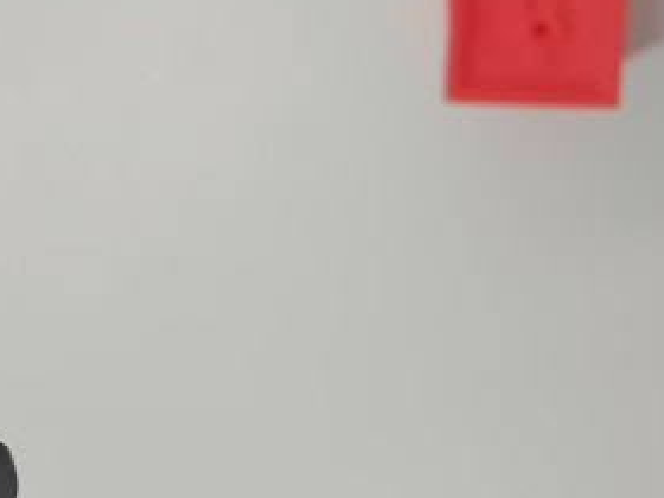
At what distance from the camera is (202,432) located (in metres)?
0.473

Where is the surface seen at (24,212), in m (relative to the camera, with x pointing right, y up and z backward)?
(-0.108, 0.014, -0.452)

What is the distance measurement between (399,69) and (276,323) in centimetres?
10.6

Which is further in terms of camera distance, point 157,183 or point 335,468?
point 335,468

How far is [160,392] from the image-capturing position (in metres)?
0.469

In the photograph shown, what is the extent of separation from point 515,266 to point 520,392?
0.050 meters

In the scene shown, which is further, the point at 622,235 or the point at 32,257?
the point at 32,257

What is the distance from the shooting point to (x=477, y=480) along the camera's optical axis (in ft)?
1.514

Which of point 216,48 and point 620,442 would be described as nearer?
point 216,48

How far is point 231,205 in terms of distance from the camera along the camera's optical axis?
43.8cm

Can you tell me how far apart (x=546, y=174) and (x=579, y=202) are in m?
0.016

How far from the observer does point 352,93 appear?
41.6 cm

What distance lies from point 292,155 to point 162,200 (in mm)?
50

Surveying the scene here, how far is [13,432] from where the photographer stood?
1.592 feet

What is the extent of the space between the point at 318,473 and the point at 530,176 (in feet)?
0.469

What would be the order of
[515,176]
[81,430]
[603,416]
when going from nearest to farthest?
[515,176], [603,416], [81,430]

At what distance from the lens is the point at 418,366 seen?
449mm

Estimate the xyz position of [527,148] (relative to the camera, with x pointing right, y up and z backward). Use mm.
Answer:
(67, 35, -413)

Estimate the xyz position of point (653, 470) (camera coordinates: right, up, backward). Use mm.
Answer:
(121, -84, -448)

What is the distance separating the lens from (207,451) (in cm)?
47.5

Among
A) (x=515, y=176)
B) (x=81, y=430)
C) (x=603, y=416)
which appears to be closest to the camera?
(x=515, y=176)

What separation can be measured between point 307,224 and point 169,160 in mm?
53

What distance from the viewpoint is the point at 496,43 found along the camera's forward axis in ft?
1.161
